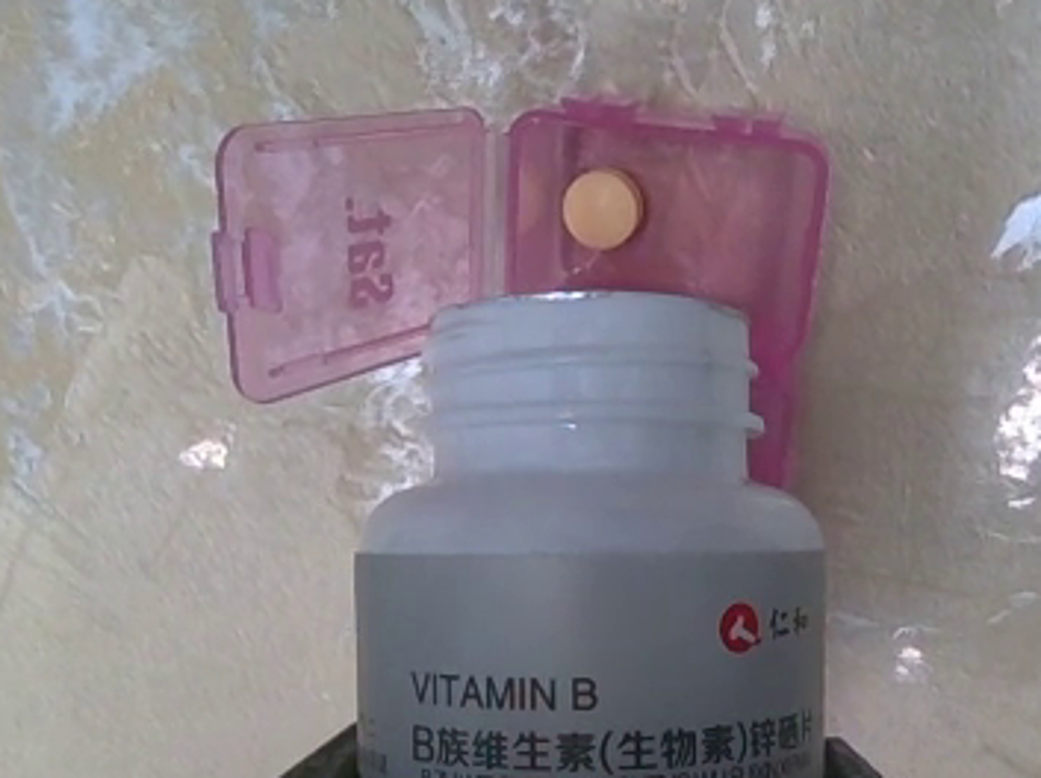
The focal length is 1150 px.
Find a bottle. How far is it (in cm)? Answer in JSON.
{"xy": [591, 611], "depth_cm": 10.1}
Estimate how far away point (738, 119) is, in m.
0.151
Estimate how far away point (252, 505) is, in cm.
19.0
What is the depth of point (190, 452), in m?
0.188
